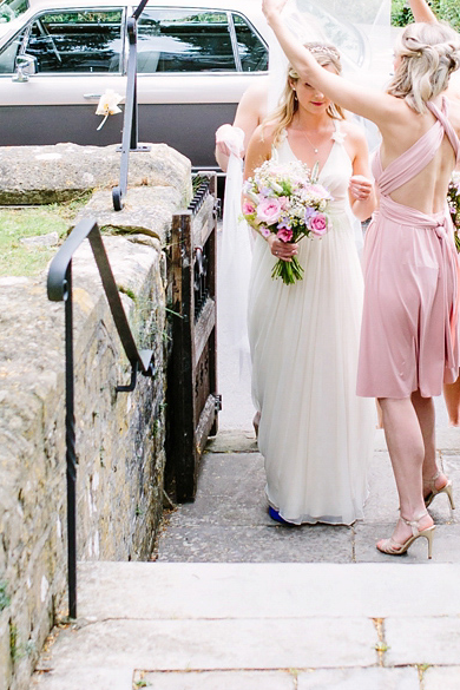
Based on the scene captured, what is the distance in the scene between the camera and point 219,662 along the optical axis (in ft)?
12.7

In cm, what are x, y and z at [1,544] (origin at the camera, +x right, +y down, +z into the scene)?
(-52, 46, 350)

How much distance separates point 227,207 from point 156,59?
3.64 meters

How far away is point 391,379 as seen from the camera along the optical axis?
5596 millimetres

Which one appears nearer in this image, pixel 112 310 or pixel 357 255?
pixel 112 310

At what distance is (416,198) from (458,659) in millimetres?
2110

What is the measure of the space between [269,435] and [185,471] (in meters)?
0.62

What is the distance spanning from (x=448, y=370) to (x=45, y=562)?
2360 mm

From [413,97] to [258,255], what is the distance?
3.93 feet

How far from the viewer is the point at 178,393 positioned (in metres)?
6.56

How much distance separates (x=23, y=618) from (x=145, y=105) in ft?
22.4

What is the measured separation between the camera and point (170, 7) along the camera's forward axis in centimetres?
1024

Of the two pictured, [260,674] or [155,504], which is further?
[155,504]

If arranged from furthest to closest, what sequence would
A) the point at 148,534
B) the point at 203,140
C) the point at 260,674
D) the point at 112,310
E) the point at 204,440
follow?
the point at 203,140 > the point at 204,440 > the point at 148,534 > the point at 112,310 > the point at 260,674

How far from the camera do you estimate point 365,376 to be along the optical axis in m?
5.64

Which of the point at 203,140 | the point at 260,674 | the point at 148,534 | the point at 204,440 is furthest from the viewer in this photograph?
the point at 203,140

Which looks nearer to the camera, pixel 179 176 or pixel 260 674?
pixel 260 674

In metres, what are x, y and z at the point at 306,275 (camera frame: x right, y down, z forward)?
(0.30, -0.27, 6.02)

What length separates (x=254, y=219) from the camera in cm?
583

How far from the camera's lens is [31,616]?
3829mm

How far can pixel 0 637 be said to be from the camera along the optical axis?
345 cm

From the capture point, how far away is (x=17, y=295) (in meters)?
5.11

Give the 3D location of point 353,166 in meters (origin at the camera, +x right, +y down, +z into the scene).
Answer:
(0.49, -0.70, 6.03)
